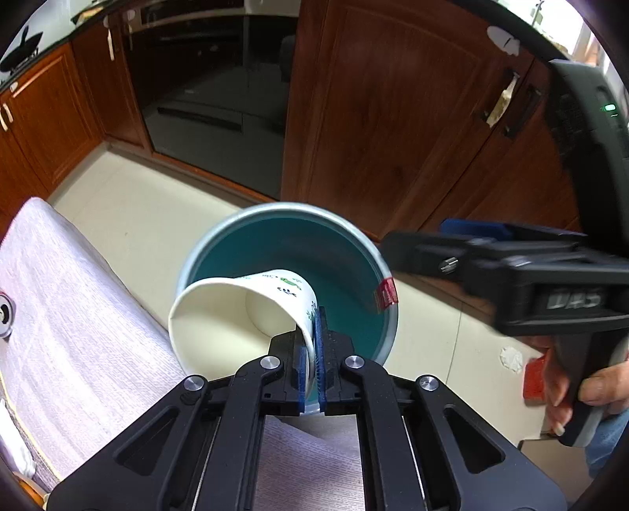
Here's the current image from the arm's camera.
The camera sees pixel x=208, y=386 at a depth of 2.5 inches.
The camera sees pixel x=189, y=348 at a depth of 4.5 inches.
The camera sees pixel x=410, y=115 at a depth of 13.2 inches.
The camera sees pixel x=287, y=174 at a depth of 23.3 inches.
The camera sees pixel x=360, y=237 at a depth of 11.1 inches.
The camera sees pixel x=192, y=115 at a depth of 21.1 inches.
